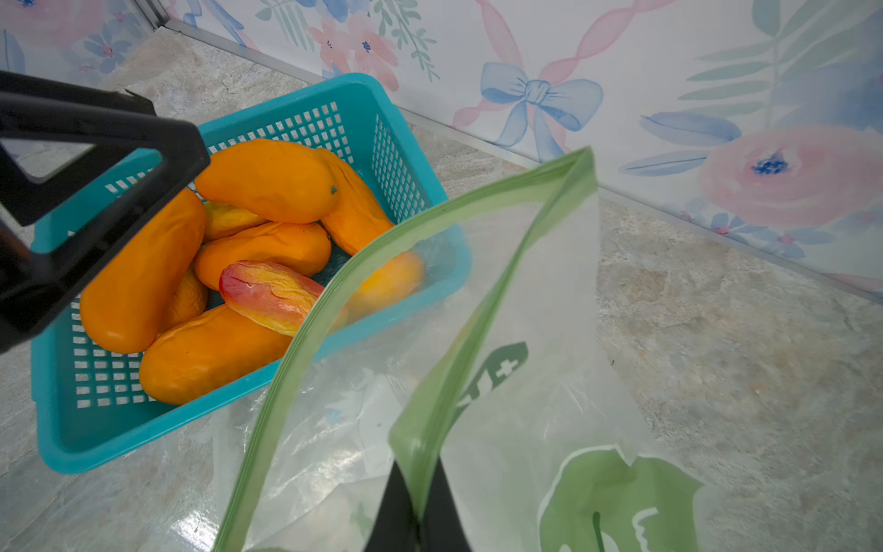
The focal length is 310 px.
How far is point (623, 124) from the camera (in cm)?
36.5
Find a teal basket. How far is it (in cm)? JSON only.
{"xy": [99, 416], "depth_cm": 25.2}
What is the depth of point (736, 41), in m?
0.267
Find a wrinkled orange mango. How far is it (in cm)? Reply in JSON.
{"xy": [271, 177], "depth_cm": 29.1}
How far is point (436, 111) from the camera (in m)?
0.469
